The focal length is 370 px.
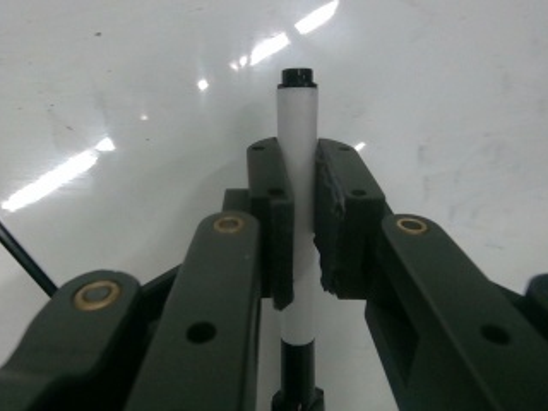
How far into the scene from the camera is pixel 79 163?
3.92 inches

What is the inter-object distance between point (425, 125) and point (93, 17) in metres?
0.109

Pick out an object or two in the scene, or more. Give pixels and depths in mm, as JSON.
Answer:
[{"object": "whiteboard", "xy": [459, 103], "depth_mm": 135}]

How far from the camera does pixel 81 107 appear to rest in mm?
99

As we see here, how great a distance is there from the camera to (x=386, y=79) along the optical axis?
0.126 metres

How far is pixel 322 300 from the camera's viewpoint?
11.9cm

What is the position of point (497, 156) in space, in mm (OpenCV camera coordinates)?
(86, -19, 143)

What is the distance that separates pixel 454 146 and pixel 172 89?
0.331 feet

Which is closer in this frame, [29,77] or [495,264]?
[29,77]

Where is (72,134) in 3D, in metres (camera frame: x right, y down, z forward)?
(-0.054, -0.019, 0.098)

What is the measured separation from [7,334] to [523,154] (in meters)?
0.184

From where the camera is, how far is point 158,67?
0.104 m

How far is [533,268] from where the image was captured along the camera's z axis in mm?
153

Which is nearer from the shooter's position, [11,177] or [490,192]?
[11,177]

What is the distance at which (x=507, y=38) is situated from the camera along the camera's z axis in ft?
0.457

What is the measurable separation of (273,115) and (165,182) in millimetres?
38

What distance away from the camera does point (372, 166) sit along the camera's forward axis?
0.127m
